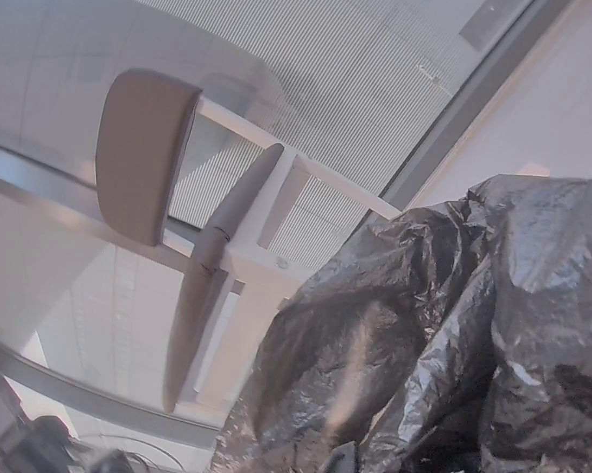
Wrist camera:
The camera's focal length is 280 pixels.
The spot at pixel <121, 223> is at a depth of 26 inches.
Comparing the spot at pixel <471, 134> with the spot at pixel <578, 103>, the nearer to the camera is the spot at pixel <578, 103>.
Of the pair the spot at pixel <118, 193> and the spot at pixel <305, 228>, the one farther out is the spot at pixel <305, 228>.
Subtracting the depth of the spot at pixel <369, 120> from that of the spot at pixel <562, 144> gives -17 inches.
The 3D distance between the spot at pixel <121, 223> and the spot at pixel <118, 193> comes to 3 inches.
